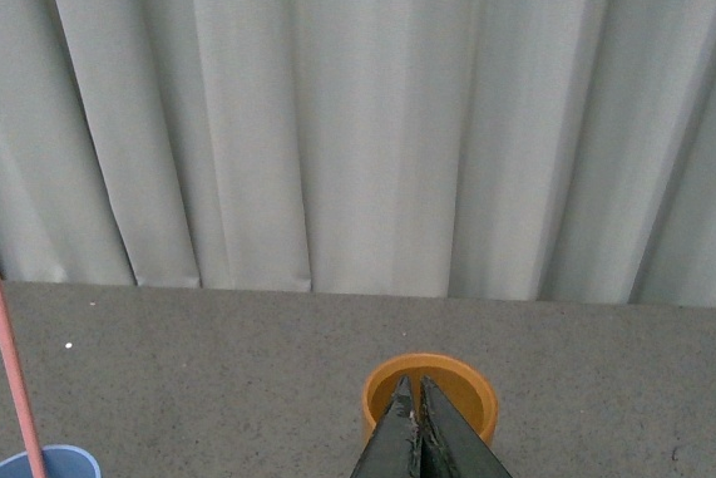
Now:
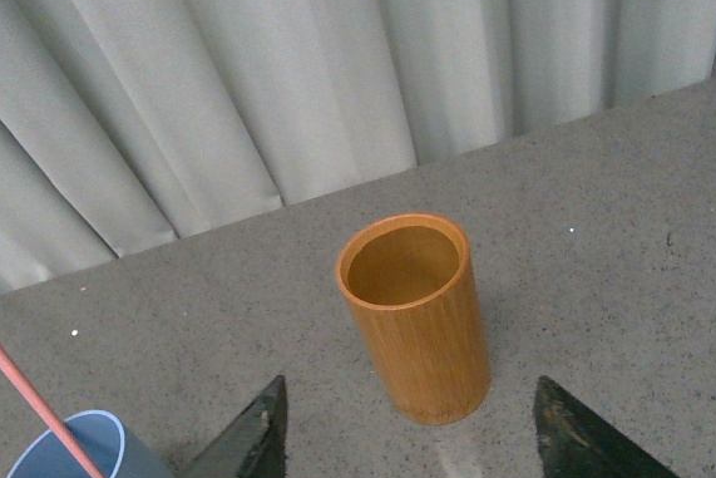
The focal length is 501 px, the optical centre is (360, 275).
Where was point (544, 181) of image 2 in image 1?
[565, 353]
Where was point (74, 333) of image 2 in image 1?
[68, 345]
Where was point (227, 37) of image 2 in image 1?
[319, 130]
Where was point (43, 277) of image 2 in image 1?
[57, 279]
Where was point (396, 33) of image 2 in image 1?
[468, 175]
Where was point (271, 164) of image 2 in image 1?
[313, 250]
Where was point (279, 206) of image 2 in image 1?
[306, 290]
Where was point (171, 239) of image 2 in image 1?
[194, 285]
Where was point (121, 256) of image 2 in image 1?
[140, 284]
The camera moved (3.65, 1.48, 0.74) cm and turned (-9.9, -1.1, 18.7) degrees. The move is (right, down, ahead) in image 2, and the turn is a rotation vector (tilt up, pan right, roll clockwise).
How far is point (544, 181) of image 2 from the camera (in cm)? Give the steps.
In image 1: (565, 353)
Lens distortion: small
Corrected for the turn = (565, 353) rotated by (9.9, 1.1, -18.7) degrees = (576, 196)
Shift in x = 576 - 544 = 32 px
Pixels from centre = 576 - 360 = 216 px
Depth = (focal length × move right - pixels from centre × move ahead) / shift = (501 × 3.65 - 216 × 0.74) / 32 = (1828.65 - 159.84) / 32 = 1668.81 / 32 = 52.2 cm
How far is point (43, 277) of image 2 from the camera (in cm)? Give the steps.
In image 1: (57, 279)
Lens distortion: small
Corrected for the turn = (57, 279) rotated by (9.9, 1.1, -18.7) degrees = (74, 289)
Shift in x = 74 - 43 = 31 px
Pixels from centre = 74 - 360 = -286 px
Depth = (focal length × move right - pixels from centre × move ahead) / shift = (501 × 3.65 - (-286) × 0.74) / 31 = (1828.65 - (-211.64)) / 31 = 2040.29 / 31 = 65.8 cm
